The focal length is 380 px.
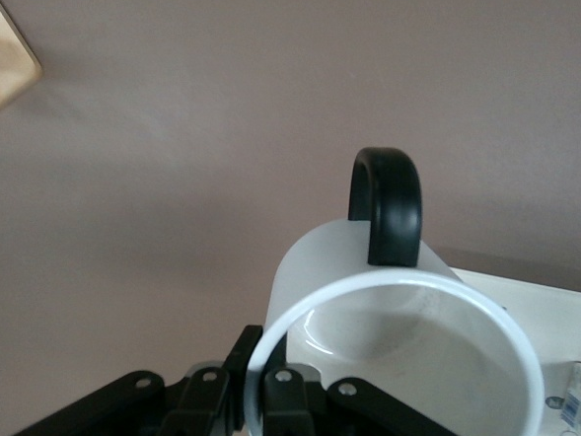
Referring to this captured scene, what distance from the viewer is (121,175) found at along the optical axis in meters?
0.470

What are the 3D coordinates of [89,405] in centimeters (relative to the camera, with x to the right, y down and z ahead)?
(-5.4, 5.0, 10.1)

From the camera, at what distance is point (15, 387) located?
0.526 m

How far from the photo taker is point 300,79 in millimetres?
434

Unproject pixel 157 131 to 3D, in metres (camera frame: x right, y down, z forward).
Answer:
(-0.161, -0.104, 0.458)

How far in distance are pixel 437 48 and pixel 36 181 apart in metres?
0.510

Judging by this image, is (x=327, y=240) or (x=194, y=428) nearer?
(x=194, y=428)

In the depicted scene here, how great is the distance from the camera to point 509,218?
1.422ft

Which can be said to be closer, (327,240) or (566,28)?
(327,240)

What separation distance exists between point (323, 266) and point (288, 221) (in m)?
0.323

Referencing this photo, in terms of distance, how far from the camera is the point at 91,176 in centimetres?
47.3

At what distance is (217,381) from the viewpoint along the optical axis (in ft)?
0.377

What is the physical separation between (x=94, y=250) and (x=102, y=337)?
0.392 feet

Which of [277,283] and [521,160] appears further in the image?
[521,160]

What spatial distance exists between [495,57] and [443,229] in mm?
194

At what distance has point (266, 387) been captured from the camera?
11.4cm

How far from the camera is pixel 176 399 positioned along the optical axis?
4.39 inches

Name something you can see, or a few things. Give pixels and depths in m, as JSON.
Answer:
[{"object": "black handle", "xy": [388, 205], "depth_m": 0.119}]
